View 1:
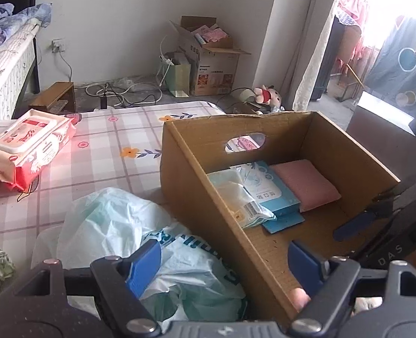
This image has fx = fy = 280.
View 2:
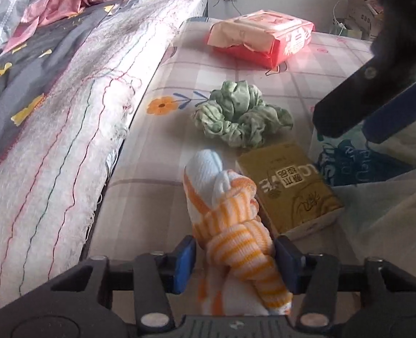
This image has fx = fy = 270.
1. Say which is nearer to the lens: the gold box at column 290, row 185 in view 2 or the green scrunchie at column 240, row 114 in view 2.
gold box
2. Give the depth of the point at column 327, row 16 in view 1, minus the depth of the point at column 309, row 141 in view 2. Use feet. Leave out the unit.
3.7
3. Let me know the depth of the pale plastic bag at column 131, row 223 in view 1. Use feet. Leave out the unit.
0.8
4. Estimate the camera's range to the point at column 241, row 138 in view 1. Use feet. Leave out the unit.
1.5
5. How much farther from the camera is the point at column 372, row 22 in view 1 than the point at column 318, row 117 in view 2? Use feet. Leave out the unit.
6.4
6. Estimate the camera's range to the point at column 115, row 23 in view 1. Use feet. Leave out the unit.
5.4
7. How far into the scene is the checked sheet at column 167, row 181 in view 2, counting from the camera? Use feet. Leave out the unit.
0.8
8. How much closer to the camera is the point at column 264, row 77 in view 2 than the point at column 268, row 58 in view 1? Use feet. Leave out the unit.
4.2
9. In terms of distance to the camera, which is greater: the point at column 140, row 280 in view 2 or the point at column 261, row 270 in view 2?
point at column 261, row 270 in view 2
